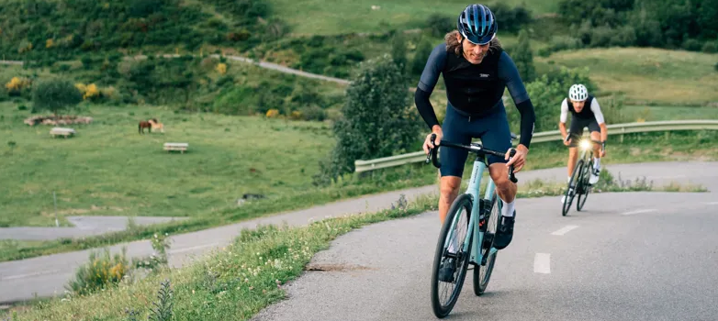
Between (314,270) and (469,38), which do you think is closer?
(469,38)

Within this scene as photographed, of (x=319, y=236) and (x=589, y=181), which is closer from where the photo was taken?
(x=319, y=236)

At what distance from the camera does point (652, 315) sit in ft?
22.8

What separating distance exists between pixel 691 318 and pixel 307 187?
36162mm

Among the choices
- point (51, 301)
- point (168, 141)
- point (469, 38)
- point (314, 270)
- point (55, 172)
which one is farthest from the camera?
point (168, 141)

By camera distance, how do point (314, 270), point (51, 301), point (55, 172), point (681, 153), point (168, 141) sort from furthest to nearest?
point (168, 141)
point (55, 172)
point (681, 153)
point (51, 301)
point (314, 270)

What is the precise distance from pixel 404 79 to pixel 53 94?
5054cm

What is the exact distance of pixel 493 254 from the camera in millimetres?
7634

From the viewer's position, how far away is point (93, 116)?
75162mm

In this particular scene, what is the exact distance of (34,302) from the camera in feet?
53.2

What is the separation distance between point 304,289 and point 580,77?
3617 centimetres

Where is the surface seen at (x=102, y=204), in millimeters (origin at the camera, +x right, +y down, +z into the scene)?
(-12221, 2121, 40581)

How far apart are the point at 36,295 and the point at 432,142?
12.5 metres

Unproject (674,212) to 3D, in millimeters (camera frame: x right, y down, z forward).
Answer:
(5469, 900, 14787)

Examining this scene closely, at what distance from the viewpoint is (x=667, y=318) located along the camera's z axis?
6.88 metres

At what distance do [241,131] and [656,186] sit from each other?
4998 cm

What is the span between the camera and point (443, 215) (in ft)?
23.4

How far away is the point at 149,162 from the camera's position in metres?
52.9

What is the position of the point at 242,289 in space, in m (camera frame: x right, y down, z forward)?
(-1.05, 1.16, 7.69)

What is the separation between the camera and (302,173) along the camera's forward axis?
4881 centimetres

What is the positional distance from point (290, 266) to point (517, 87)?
3060 millimetres

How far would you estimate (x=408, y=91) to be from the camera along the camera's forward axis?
107 ft

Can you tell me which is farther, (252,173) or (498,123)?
(252,173)
